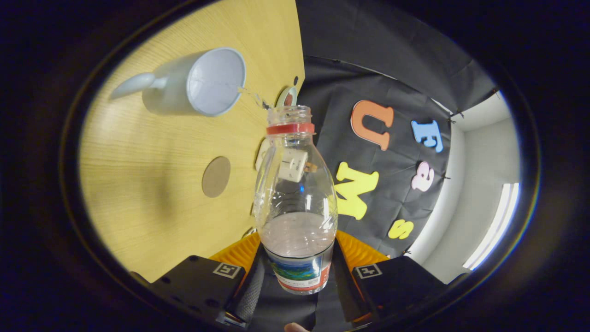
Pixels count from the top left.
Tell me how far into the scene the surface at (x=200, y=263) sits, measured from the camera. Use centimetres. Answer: 6.2 cm
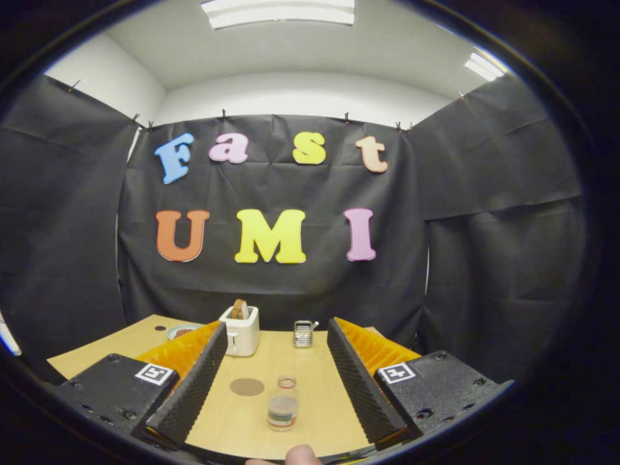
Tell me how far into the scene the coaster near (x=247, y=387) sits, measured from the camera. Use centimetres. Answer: 38.9 cm
